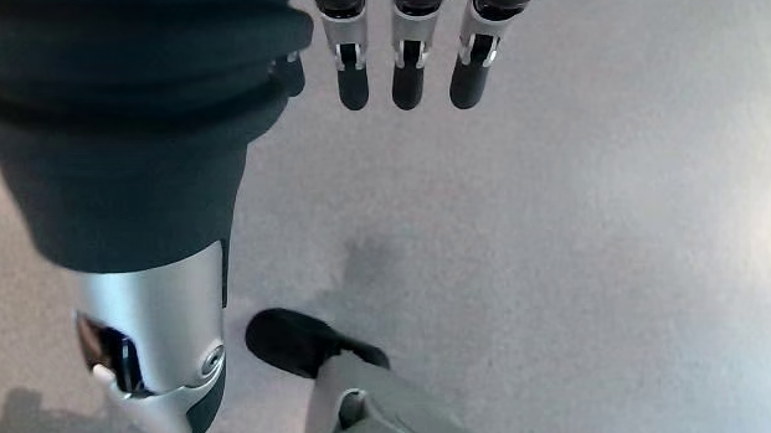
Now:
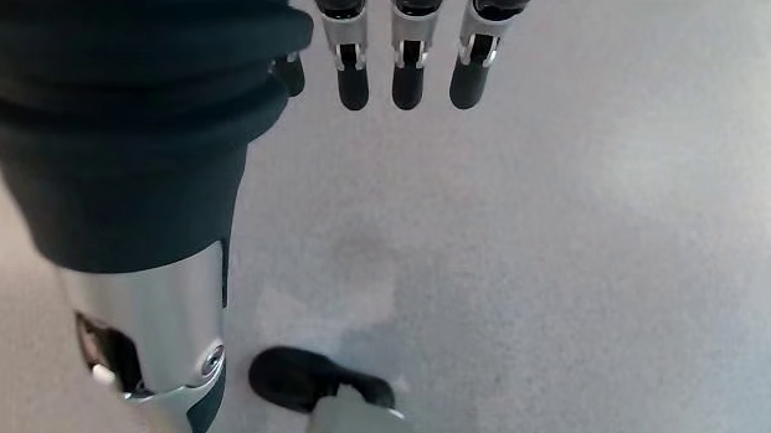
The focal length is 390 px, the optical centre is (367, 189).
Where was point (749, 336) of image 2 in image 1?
[725, 352]
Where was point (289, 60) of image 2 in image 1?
on the gripper
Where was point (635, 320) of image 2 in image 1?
[624, 324]
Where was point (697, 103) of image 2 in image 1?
[706, 129]
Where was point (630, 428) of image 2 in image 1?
[607, 423]
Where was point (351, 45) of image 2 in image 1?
on the gripper
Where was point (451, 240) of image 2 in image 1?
[461, 225]
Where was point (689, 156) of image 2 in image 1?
[693, 178]
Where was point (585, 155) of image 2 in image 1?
[597, 162]
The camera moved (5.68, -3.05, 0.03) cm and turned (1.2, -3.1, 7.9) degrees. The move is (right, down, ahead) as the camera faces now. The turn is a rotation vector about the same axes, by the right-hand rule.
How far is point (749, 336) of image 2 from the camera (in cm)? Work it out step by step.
Same point in image 1: (725, 352)
Lens distortion: small
Corrected for the turn = (725, 352) rotated by (-1.2, 3.1, -7.9) degrees = (790, 315)
Disparity in x = 790 - 749 = 41 px
Pixels from centre = 790 - 367 = 423 px
Depth = (focal length * move right - pixels from centre * move ahead) / disparity = (390 * 5.68 - 423 * 0.03) / 41 = (2215.2 - 12.69) / 41 = 2202.51 / 41 = 53.7 cm
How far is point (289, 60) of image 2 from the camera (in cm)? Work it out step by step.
Same point in image 1: it moves with the camera, so can't triangulate
Depth by eye ≈ 15.4 cm
